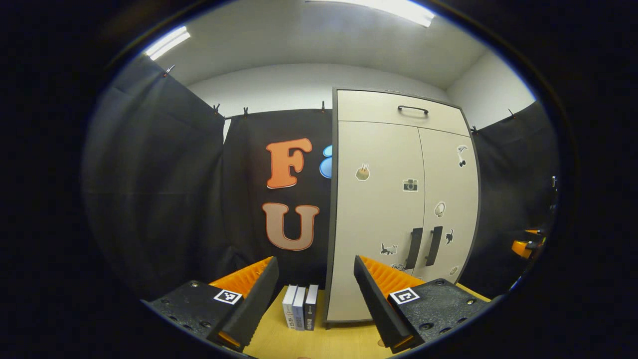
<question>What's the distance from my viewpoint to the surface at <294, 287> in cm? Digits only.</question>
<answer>49.9</answer>
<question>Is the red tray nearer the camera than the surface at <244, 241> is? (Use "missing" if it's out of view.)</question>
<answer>missing</answer>
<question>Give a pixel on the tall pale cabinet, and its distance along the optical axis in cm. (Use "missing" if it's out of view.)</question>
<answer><379, 209>, 40.7 cm</answer>
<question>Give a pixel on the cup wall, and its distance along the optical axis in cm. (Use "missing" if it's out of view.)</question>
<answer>missing</answer>
